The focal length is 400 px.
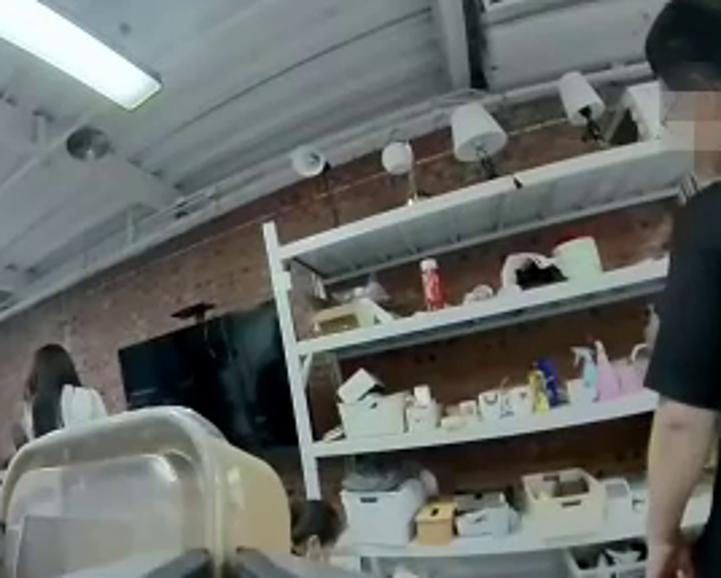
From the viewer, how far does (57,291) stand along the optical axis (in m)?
2.736

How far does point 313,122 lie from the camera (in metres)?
2.487

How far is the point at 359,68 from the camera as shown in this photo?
7.070 feet

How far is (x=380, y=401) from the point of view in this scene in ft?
4.896

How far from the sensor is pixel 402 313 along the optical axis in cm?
212.1

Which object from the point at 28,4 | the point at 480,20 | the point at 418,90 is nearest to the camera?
the point at 28,4

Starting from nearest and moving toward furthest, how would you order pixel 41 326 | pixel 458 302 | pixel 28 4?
pixel 28 4
pixel 458 302
pixel 41 326

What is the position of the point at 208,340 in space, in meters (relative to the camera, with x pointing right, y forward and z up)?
(-0.742, 1.897, -0.246)

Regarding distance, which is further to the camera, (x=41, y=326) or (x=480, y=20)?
(x=41, y=326)

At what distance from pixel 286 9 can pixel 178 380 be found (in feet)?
6.084

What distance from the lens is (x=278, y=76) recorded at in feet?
6.667

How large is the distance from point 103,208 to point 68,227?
0.394 metres

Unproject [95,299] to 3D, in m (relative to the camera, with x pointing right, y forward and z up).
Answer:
(-2.012, 2.673, -0.033)

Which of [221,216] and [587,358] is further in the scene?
[221,216]

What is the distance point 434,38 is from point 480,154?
33.89 inches

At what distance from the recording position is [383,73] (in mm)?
2244

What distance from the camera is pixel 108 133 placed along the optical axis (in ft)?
6.285

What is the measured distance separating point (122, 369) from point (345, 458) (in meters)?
1.368

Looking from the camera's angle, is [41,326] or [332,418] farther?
[41,326]

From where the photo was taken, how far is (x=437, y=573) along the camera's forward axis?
68.22 inches

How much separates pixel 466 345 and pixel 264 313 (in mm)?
978

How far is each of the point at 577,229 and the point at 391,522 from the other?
5.140 feet

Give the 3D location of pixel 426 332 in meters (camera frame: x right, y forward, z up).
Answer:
(0.311, 1.965, -0.197)
